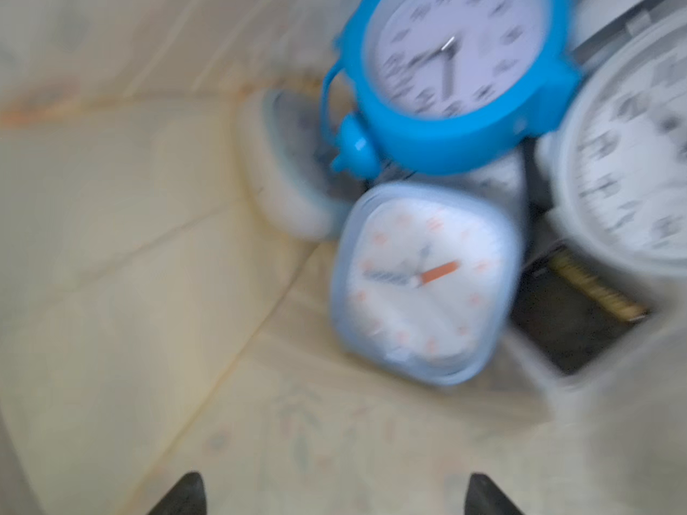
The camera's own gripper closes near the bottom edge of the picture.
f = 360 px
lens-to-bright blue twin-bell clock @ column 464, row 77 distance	17.5 cm.
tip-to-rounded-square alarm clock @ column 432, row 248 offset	5.1 cm right, 1.9 cm up, 12.3 cm forward.
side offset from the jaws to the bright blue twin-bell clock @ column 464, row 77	6.1 cm right.
